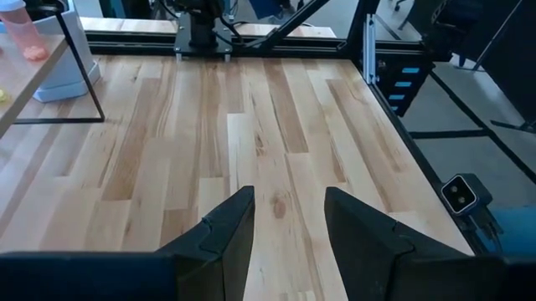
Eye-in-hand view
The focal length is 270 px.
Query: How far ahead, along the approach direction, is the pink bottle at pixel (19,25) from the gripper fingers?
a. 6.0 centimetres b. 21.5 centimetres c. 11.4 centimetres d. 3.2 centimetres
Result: b. 21.5 centimetres
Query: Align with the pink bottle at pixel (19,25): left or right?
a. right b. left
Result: b. left
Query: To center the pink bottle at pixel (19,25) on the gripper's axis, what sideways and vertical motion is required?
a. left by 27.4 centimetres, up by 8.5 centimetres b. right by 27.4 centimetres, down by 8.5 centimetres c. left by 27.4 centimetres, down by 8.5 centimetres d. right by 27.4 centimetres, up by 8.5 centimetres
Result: a. left by 27.4 centimetres, up by 8.5 centimetres
